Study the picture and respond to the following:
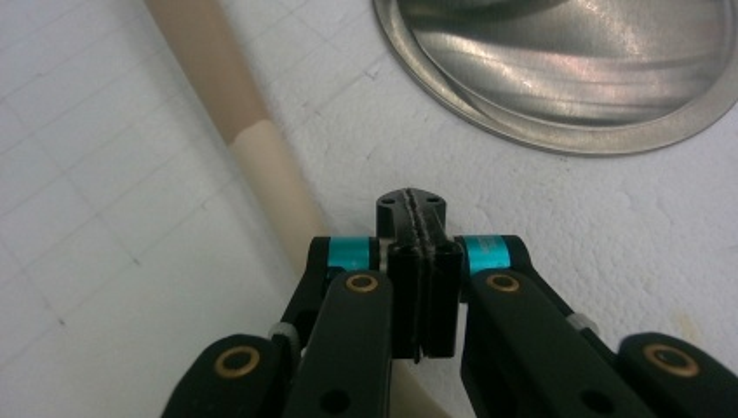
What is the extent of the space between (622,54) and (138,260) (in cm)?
16.8

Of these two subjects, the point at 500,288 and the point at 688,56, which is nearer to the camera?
the point at 500,288

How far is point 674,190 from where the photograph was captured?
12.1 centimetres

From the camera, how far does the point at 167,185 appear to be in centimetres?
11.8

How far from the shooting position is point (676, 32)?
13.5cm

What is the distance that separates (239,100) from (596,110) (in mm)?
117

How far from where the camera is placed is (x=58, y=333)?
0.102 metres

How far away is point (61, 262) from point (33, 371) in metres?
0.029

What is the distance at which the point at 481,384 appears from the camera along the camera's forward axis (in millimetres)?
65

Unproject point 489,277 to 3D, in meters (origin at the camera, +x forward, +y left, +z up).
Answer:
(0.066, -0.021, -0.012)

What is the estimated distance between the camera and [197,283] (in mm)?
108

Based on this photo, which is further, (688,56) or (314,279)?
(688,56)

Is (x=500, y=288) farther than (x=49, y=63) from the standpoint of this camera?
No

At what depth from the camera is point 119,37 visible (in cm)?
13.8

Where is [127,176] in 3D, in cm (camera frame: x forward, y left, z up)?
(11.9, 7.6, 1.0)

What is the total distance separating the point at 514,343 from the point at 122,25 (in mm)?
167

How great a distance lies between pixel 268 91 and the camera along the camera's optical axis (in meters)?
0.131
